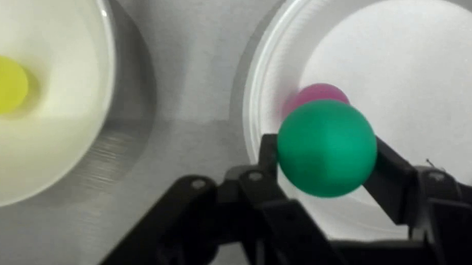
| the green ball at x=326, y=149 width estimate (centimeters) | 4 |
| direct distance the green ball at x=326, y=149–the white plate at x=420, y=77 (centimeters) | 16 |
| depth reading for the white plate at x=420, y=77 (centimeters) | 27 |
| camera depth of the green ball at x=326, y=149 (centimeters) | 15 |
